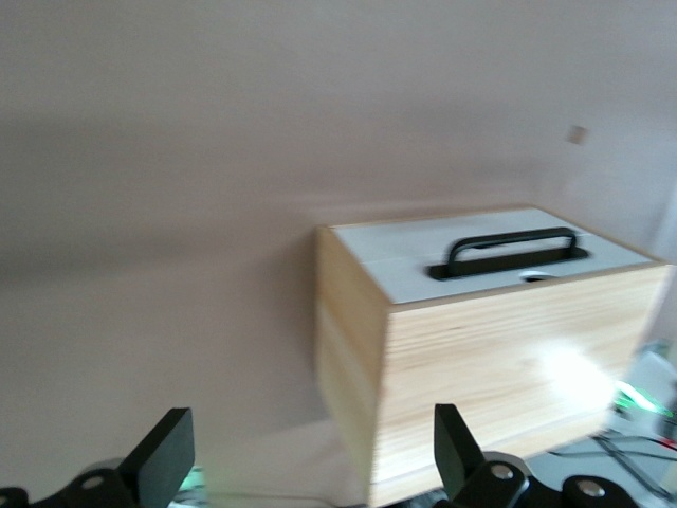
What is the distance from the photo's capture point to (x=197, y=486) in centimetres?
62.3

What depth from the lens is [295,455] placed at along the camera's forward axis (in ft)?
2.19

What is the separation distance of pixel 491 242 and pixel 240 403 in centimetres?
41.0

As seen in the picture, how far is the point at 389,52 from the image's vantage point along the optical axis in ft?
1.46

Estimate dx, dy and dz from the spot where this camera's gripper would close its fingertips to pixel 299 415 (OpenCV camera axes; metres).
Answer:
(-0.055, 0.180, 0.468)

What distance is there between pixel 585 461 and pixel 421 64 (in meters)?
1.11

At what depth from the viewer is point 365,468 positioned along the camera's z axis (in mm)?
435

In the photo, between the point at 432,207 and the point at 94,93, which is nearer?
the point at 94,93

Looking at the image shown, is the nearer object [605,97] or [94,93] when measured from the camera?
[94,93]

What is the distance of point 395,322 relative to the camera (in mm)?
340

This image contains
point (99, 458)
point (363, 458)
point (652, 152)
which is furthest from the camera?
point (652, 152)

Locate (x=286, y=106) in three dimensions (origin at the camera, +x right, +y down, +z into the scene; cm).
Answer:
(-5.9, -16.1, 43.3)

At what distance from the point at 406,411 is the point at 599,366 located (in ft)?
0.83

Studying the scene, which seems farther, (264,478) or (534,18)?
(264,478)

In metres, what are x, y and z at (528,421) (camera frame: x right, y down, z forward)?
(0.216, 0.189, 0.471)

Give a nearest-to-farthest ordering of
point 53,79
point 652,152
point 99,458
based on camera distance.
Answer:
point 53,79 → point 99,458 → point 652,152

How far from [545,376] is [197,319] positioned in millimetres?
408

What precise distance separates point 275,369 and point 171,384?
13.7 cm

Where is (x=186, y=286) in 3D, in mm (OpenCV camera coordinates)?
(-182, 32, 481)

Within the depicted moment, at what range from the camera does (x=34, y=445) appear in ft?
1.64

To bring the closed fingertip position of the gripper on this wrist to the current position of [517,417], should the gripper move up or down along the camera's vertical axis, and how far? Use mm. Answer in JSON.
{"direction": "down", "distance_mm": 118}

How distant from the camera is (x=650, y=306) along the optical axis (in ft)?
1.50

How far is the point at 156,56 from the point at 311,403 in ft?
1.64

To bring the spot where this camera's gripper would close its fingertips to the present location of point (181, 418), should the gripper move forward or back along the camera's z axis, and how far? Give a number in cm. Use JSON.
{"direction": "back", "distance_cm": 2.4}

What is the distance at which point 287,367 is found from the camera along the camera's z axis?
1.915 ft

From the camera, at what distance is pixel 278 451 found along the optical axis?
25.61 inches

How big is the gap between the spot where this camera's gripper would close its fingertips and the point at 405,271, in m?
0.25
